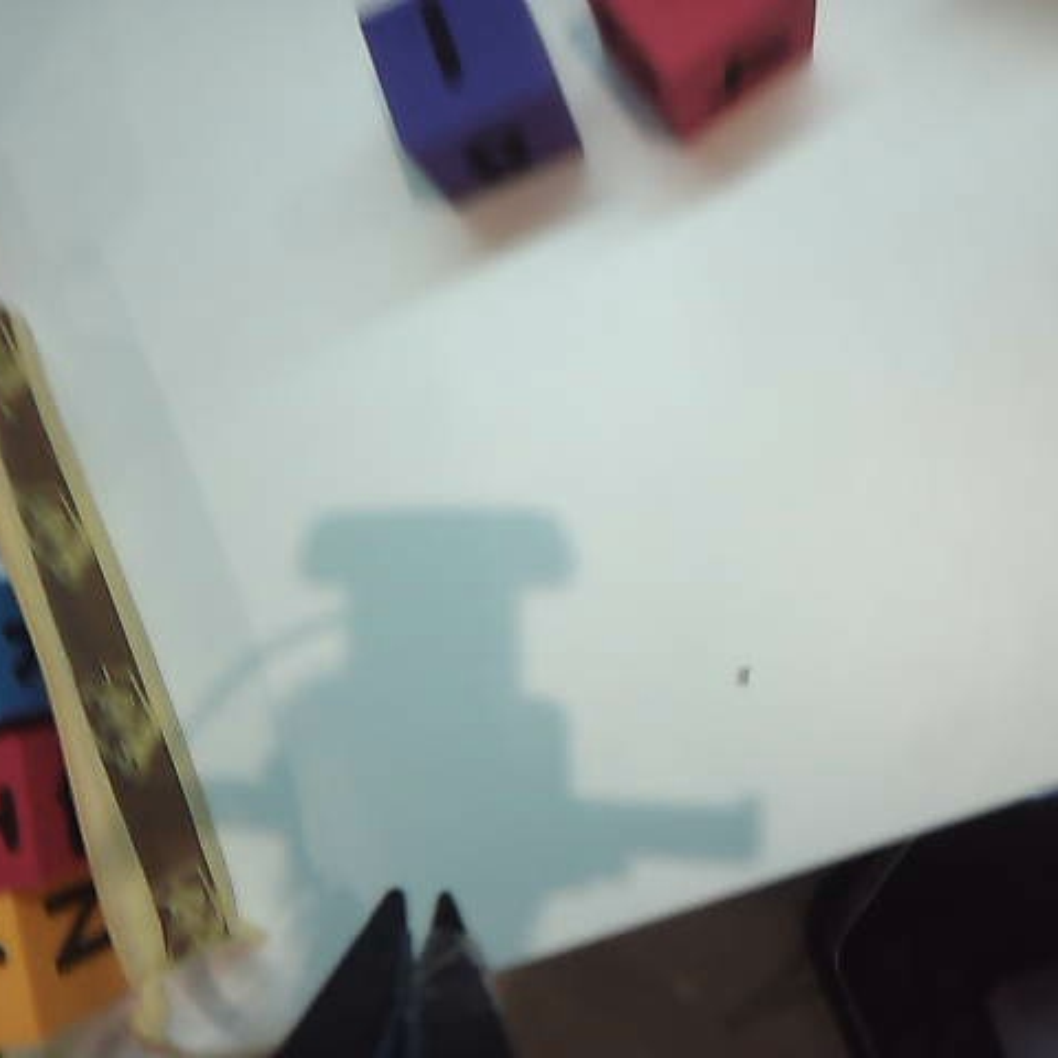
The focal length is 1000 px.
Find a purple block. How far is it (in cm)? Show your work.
Position in the image: (474, 98)
Edge pixels: (392, 114), (545, 52)
Span in pixels = √((545 - 392)² + (114 - 52)²) = 165 px
Physical span ≈ 5.0 cm
Distance from the camera = focal length · physical span / span in pixels = 1000 · 5.0 / 165 = 30.3 cm
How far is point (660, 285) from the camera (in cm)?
33.5
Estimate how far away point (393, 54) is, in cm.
31.0
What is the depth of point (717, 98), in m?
0.32
